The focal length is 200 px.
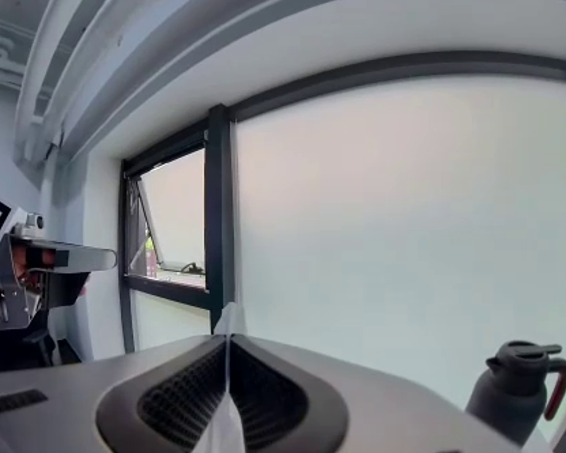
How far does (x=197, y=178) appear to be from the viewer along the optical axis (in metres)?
1.06

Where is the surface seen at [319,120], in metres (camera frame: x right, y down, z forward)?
(0.151, -0.410, 0.778)

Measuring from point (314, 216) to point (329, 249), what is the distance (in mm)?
128

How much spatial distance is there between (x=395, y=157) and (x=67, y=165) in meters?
2.36

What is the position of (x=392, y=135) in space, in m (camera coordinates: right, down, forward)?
(0.387, -0.312, 0.682)

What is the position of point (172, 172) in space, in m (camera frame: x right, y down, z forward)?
(-0.678, -0.355, 1.146)

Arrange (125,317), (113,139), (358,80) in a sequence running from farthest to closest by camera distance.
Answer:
(125,317)
(113,139)
(358,80)

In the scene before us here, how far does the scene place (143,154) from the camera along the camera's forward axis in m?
1.11

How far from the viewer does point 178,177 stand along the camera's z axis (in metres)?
1.12

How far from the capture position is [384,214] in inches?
26.85

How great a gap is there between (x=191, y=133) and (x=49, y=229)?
4.965ft

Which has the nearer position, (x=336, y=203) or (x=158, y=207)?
(x=336, y=203)

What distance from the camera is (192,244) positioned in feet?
3.68

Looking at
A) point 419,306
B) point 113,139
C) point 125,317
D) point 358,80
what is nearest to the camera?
point 419,306

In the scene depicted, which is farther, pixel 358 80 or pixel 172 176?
pixel 172 176

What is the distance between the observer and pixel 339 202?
2.423ft

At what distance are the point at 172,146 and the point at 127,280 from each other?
3.175 feet

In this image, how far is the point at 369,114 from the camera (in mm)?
711

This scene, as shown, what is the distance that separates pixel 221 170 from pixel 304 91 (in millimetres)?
461

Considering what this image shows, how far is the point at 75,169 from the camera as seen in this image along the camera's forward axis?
3.597ft

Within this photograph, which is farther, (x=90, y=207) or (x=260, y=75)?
(x=90, y=207)

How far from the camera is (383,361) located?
0.64m

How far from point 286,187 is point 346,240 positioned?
0.30 m
